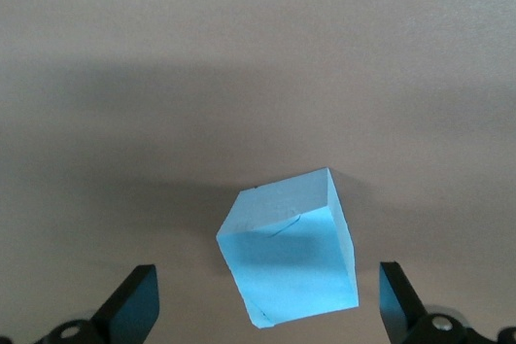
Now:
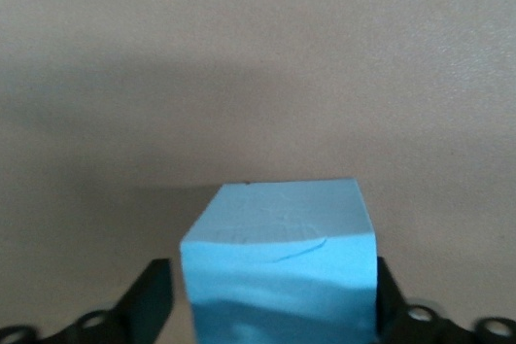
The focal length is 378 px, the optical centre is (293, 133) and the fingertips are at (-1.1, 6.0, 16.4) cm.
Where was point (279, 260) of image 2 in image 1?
[274, 235]
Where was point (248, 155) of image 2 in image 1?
[250, 160]
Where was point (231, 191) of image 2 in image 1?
[245, 196]
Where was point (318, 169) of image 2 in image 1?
[308, 165]
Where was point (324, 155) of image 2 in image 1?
[314, 151]
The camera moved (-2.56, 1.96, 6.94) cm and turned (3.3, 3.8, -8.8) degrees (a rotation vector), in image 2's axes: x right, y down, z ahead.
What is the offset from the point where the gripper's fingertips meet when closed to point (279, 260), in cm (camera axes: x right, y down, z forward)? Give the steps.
In image 1: (274, 235)
Lens distortion: small
With the camera's turn undone = (274, 235) rotated by (-3.3, -3.8, 8.8) degrees = (231, 253)
Parallax in x = 231 - 279 = -48 px
Pixels from centre = 231 - 293 = -62 px
Depth = (focal length × move right - pixels from centre × move ahead) / parallax = (378 × (-2.56) - (-62) × 6.94) / (-48) = (-967.68 - (-430.28)) / (-48) = -537.4 / (-48) = 11.2 cm
Right of the camera = (x - centre x) × depth / focal length = (279 - 293) × 11.2 / 378 = -0.4 cm
Down from the camera = (y - centre y) × depth / focal length = (260 - 133) × 11.2 / 378 = 3.8 cm
From the fingertips = (right, down, depth) - fingertips = (-0.4, 3.8, 11.2) - (-1.1, 6.0, 16.4) = (0.7, -2.2, -5.2) cm
Would closing now pinch that exact spot? no
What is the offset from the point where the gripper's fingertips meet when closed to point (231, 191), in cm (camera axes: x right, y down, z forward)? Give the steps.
In image 1: (245, 196)
Lens distortion: small
With the camera's turn undone = (245, 196) rotated by (-3.3, -3.8, 8.8) degrees = (208, 209)
Parallax in x = 208 - 231 = -23 px
Pixels from centre = 208 - 293 = -85 px
Depth = (focal length × move right - pixels from centre × move ahead) / parallax = (378 × (-2.56) - (-85) × 6.94) / (-23) = (-967.68 - (-589.9)) / (-23) = -377.78 / (-23) = 16.4 cm
Right of the camera = (x - centre x) × depth / focal length = (231 - 293) × 16.4 / 378 = -2.7 cm
Down from the camera = (y - centre y) × depth / focal length = (191 - 133) × 16.4 / 378 = 2.5 cm
From the fingertips = (right, down, depth) - fingertips = (-2.7, 2.5, 16.4) - (-1.1, 6.0, 16.4) = (-1.6, -3.5, 0.0) cm
Would closing now pinch that exact spot? no
